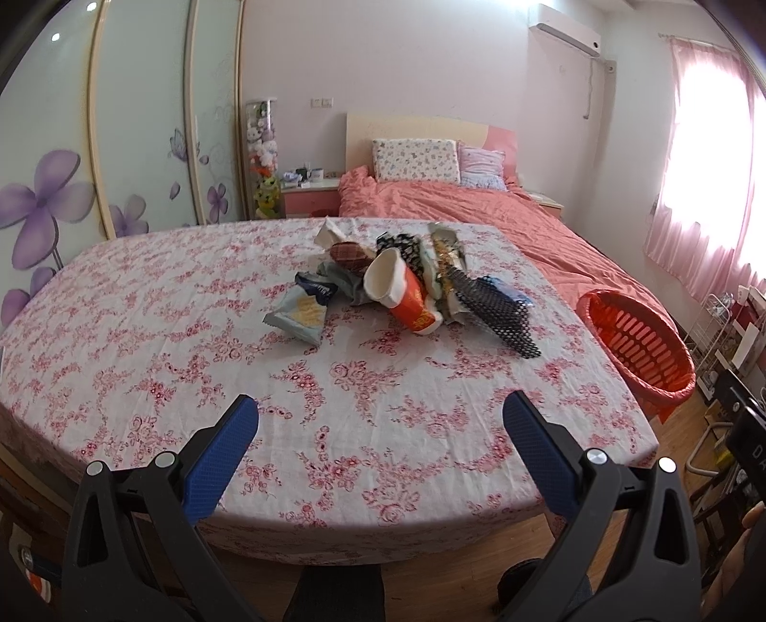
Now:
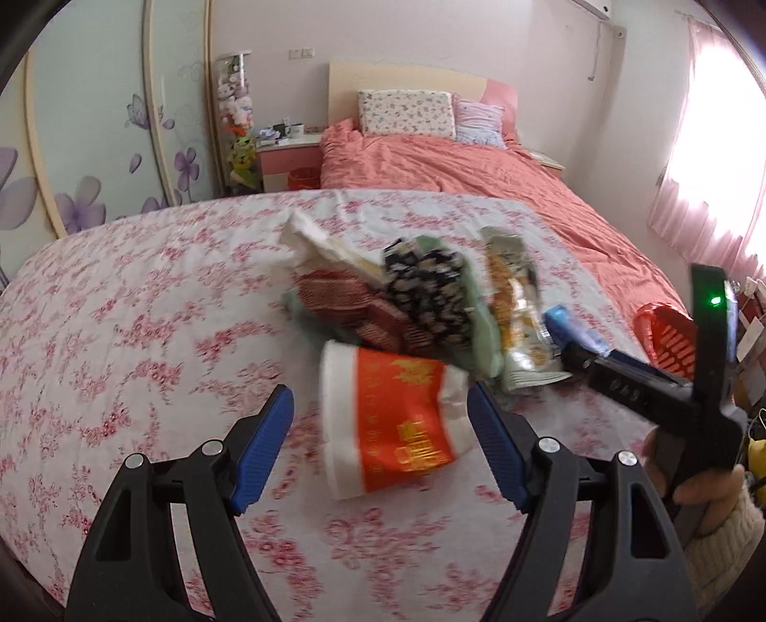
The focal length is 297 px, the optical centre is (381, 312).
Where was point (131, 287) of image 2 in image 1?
[206, 265]
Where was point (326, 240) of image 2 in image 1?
[346, 238]
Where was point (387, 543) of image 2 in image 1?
[367, 378]
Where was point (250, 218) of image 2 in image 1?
[292, 232]
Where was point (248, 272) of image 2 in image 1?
[293, 259]
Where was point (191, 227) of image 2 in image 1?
[247, 235]
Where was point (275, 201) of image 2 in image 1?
[308, 223]
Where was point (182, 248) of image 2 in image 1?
[243, 246]
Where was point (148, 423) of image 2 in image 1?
[225, 326]
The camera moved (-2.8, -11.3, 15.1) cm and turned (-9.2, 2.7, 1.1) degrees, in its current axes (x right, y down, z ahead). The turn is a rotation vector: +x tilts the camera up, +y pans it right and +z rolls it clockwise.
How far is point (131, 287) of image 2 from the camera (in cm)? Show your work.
Same point in image 1: (206, 265)
Lens distortion: too large to triangulate
Estimated depth ≈ 25.5 cm
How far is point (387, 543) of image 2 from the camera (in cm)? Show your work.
Same point in image 1: (367, 378)
Lens distortion: too large to triangulate
Estimated depth ≈ 13.0 cm
